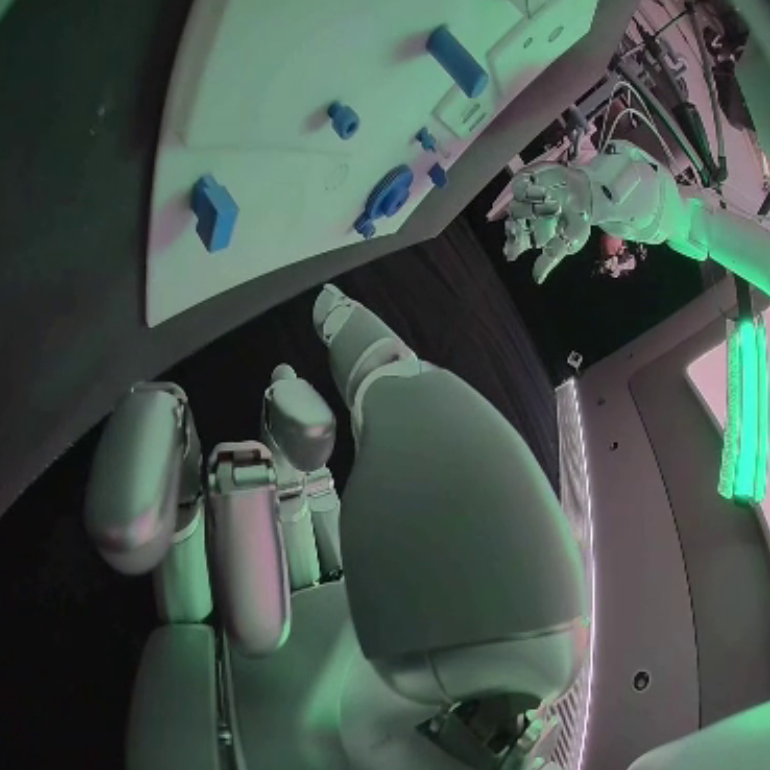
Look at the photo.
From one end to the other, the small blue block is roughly 3.1 cm.
